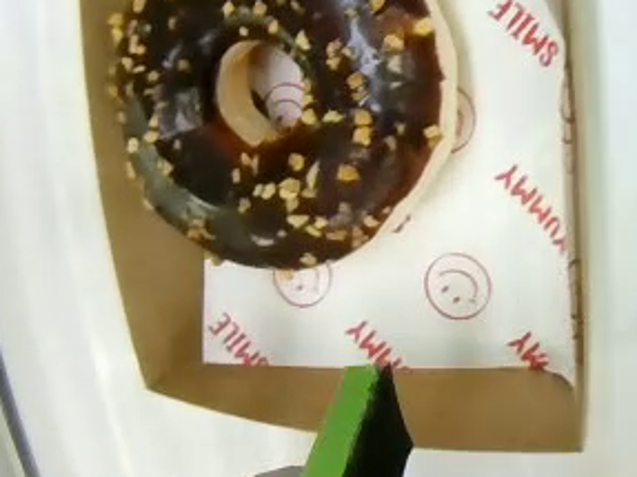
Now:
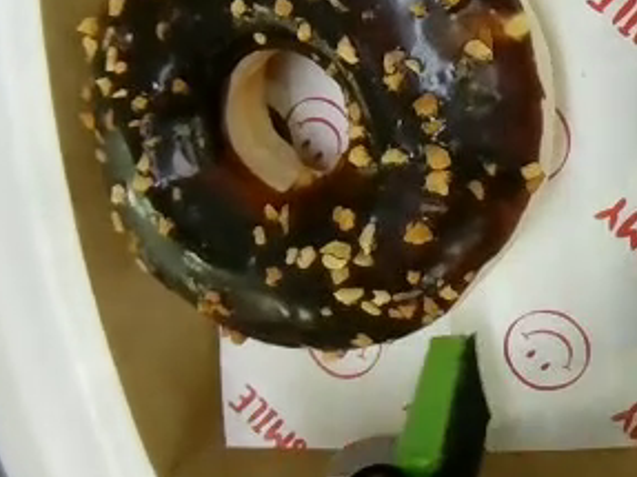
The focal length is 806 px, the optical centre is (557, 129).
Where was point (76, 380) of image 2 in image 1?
[84, 319]
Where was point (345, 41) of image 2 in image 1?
[301, 33]
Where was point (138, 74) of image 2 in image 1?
[154, 55]
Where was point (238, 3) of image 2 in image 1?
[228, 5]
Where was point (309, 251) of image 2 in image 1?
[271, 186]
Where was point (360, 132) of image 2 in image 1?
[310, 99]
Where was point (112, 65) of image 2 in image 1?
[134, 48]
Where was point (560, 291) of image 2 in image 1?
[467, 238]
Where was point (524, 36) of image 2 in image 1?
[429, 34]
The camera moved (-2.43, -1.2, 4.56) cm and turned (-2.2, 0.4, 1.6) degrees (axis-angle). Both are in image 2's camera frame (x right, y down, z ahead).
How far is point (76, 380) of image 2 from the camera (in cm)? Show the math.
Same point in image 1: (84, 319)
Lens distortion: too large to triangulate
Depth by eye: about 20.0 cm
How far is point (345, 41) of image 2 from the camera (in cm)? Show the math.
Same point in image 1: (301, 33)
Lens distortion: too large to triangulate
Depth by eye: about 12.3 cm
